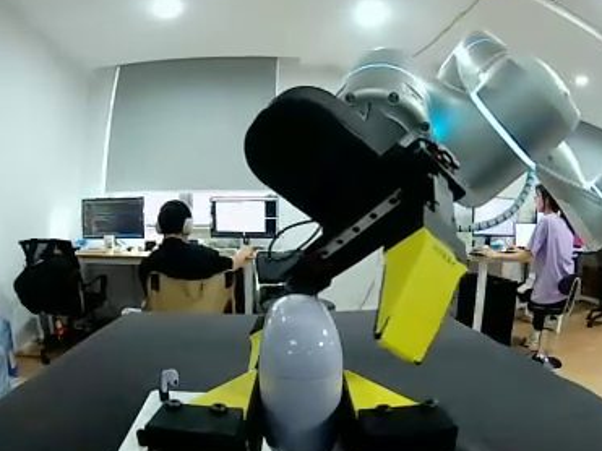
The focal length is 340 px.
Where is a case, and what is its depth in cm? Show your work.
Position in the image: (301, 372)
Endpoints: (258, 378), (343, 378)
Span in the image = 343 - 258 = 85 px
Physical span: about 2.5 cm
Depth = focal length * physical span / span in the image = 340 * 2.5 / 85 = 10.0 cm
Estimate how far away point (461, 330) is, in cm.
55.8
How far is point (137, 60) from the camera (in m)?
2.565
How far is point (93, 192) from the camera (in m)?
2.673
